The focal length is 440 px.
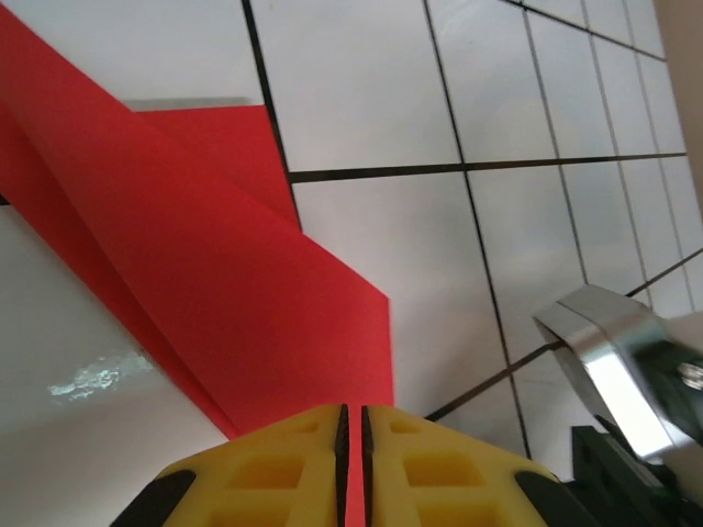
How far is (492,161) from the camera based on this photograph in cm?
22.4

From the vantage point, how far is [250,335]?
12.9cm

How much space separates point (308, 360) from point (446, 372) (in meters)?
0.070

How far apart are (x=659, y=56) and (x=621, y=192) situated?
0.227 meters

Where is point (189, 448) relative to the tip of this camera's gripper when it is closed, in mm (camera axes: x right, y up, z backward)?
(-44, -15, -22)

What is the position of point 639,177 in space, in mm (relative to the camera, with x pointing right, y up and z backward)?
(243, 74, -360)

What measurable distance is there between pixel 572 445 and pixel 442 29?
20.0 centimetres

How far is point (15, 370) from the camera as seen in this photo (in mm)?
96

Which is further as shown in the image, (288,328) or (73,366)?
(288,328)

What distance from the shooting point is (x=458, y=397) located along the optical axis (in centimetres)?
18.4

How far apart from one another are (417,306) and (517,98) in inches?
6.04

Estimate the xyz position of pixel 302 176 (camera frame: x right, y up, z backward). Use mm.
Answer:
(-16, 31, -150)

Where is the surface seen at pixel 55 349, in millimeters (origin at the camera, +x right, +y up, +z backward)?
(-69, -20, -101)

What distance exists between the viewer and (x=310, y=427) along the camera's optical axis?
79 millimetres

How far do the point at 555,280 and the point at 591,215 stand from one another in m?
0.075

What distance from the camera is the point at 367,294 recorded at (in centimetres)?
15.6

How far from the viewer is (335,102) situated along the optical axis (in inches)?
6.46

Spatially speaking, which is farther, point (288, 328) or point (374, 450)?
point (288, 328)

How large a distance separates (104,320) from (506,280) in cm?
17.8

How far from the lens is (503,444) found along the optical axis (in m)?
0.198

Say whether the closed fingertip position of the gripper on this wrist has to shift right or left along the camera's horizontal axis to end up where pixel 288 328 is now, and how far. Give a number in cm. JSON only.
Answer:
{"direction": "left", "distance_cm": 2.1}

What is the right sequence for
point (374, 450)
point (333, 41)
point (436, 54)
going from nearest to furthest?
1. point (374, 450)
2. point (333, 41)
3. point (436, 54)

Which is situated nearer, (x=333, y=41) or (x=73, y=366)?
(x=73, y=366)

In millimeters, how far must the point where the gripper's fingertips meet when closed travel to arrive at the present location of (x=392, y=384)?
69

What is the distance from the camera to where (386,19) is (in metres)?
0.188

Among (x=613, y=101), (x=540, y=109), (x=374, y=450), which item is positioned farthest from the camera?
(x=613, y=101)

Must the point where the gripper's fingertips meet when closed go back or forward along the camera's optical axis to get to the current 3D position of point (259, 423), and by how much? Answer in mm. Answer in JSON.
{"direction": "forward", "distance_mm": 34}
